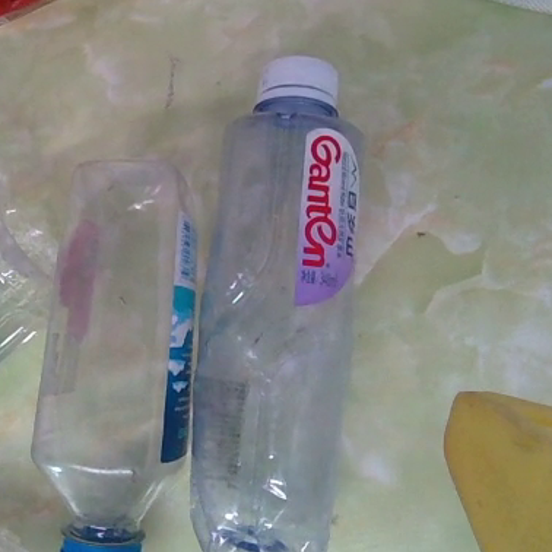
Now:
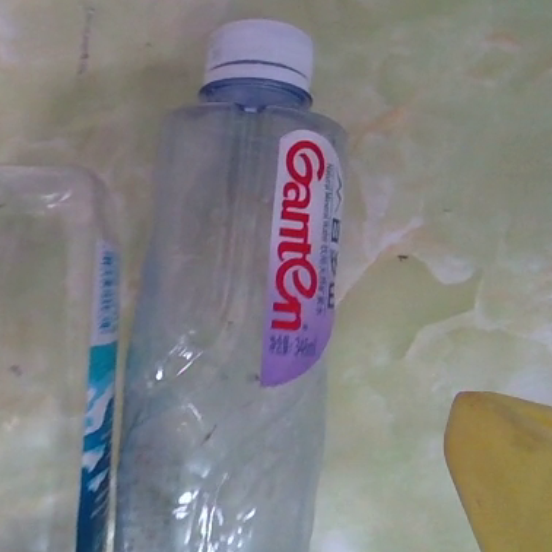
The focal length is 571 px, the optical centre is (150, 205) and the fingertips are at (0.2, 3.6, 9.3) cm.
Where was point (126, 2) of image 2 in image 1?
[201, 53]
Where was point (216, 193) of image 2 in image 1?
[263, 174]
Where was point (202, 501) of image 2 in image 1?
[253, 387]
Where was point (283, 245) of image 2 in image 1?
[310, 207]
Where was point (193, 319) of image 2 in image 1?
[247, 261]
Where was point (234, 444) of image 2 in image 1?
[276, 346]
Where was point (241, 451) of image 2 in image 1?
[282, 352]
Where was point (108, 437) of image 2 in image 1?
[189, 358]
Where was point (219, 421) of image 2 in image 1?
[265, 330]
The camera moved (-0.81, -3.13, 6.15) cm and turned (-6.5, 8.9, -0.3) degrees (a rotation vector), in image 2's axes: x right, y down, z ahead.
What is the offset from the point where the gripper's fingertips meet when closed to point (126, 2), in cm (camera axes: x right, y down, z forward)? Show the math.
In image 1: (201, 53)
Lens distortion: small, but the point shifts too little to triangulate reliably
Depth ≈ 21.3 cm
Right of the camera = (x - centre x) * depth / focal length = (126 - 150) * 21.3 / 571 = -0.9 cm
Down from the camera = (y - centre y) * depth / focal length = (2 - 205) * 21.3 / 571 = -7.6 cm
From the fingertips = (right, down, depth) - fingertips = (-0.9, -7.6, 21.3) - (0.2, 3.6, 9.3) = (-1.1, -11.2, 12.0) cm
Between the fingers? no
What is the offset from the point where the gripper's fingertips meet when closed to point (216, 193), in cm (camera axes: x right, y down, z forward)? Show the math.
In image 1: (263, 174)
Lens distortion: small
With the camera's turn undone = (263, 174) rotated by (6.5, -8.9, 0.3) degrees = (174, 110)
Parallax in y = 110 - 193 = -83 px
Pixels from centre = 110 - 205 = -95 px
Depth = (focal length * move down - pixels from centre * move ahead) / parallax = (571 * (-3.13) - (-95) * 6.15) / (-83) = (-1787.23 - (-584.25)) / (-83) = -1202.98 / (-83) = 14.5 cm
Right of the camera = (x - centre x) * depth / focal length = (216 - 150) * 14.5 / 571 = 1.7 cm
Down from the camera = (y - centre y) * depth / focal length = (193 - 205) * 14.5 / 571 = -0.3 cm
From the fingertips = (right, down, depth) - fingertips = (1.7, -0.3, 14.5) - (0.2, 3.6, 9.3) = (1.5, -3.9, 5.2) cm
Between the fingers? no
